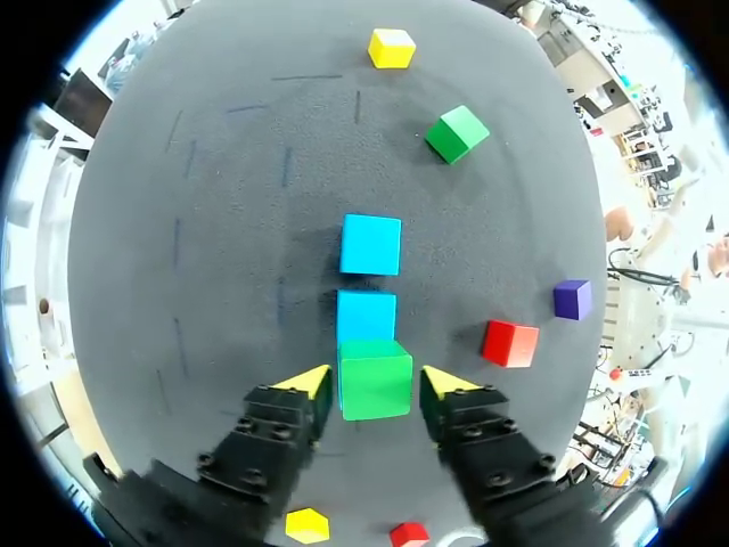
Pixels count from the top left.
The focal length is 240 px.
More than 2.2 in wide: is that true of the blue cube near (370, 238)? no
